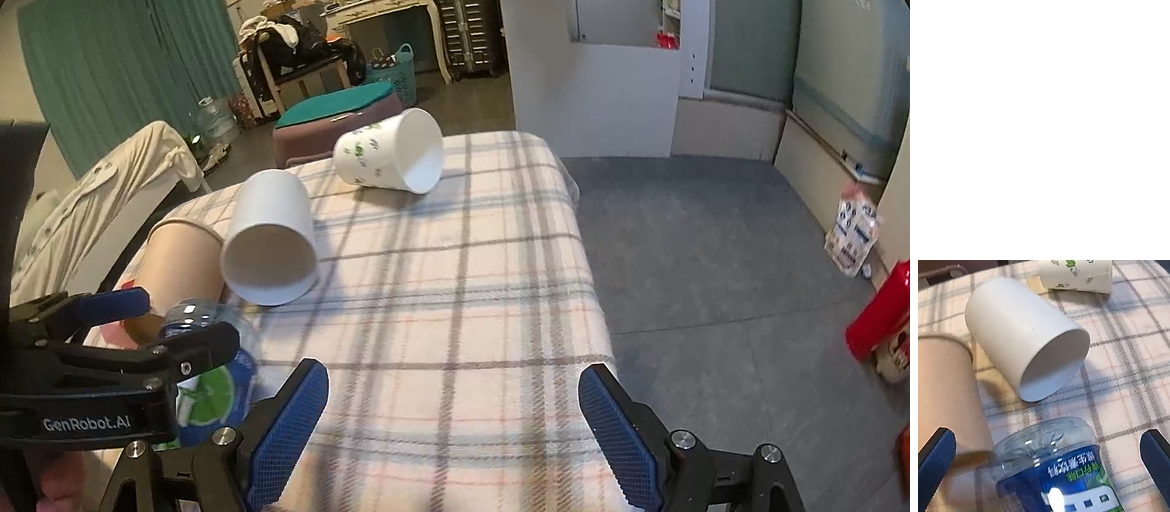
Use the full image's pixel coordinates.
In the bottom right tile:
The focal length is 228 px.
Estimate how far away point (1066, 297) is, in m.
0.267
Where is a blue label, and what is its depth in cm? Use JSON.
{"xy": [1067, 501], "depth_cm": 9.6}
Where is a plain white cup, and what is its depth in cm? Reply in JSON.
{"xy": [1026, 335], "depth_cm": 15.0}
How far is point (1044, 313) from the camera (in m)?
0.161
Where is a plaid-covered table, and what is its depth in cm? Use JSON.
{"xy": [1148, 353], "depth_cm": 21.4}
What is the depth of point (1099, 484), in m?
0.104
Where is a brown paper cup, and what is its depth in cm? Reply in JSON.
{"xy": [930, 394], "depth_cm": 12.7}
